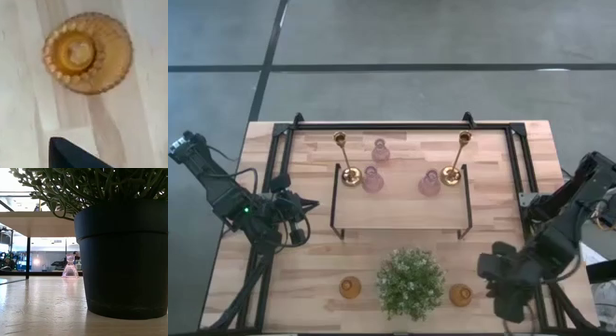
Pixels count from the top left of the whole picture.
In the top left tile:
Which sits in front relative to the camera, the point at (93, 161) or the amber holder at pixel (87, 51)?
Answer: point at (93, 161)
checking depth order, the point at (86, 58) or the point at (79, 150) nearer the camera?
Answer: point at (79, 150)
Which object, the point at (166, 108) or the point at (52, 35), has more distance to the camera?
Answer: point at (166, 108)
How far into the scene is the point at (38, 33), counting from the camera? Give it in mm.
Answer: 314
If I'm looking through this camera, how far away is the point at (74, 161)? Give it in mm.
Answer: 88
